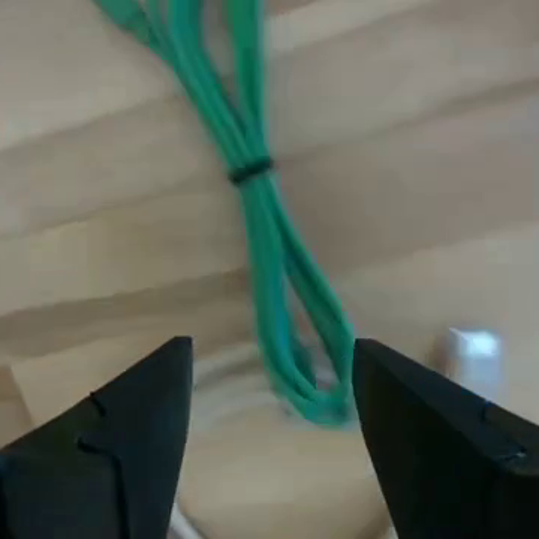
How far are the tips of the gripper jaws from the white plug at 473,348? Give it in millimeters. Digits only. -> 122
